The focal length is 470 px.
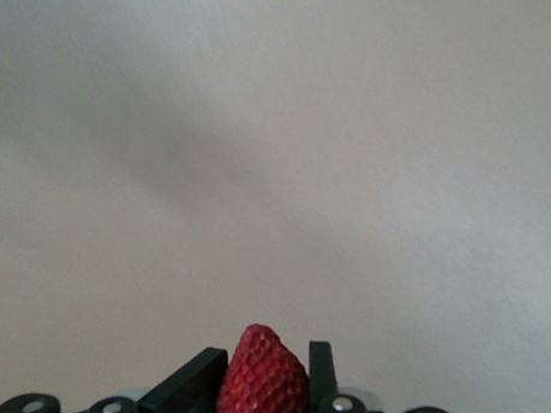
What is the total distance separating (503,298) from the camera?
31.1cm

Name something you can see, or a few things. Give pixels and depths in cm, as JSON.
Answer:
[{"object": "small red strawberry", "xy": [264, 396], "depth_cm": 13.0}]

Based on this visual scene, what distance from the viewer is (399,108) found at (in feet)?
0.965

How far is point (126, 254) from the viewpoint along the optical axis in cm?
32.2

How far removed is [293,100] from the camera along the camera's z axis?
0.976 ft

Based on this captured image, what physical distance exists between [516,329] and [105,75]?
322 millimetres

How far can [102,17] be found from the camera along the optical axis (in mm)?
297

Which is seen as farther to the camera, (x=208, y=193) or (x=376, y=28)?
(x=208, y=193)

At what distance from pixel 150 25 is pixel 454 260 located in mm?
249

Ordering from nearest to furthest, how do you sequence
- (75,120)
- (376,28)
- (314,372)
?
(314,372) < (376,28) < (75,120)

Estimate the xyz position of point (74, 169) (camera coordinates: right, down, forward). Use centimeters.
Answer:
(-13.3, -2.4, 31.4)

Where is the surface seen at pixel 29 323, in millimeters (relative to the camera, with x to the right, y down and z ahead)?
(-174, 82, 335)

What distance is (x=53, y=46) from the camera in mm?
302

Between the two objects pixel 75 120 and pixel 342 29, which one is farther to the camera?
pixel 75 120

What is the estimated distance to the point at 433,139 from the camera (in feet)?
0.971

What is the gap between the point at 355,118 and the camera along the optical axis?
11.69 inches

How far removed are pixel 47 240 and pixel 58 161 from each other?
0.056 meters

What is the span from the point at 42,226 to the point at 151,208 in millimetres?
77
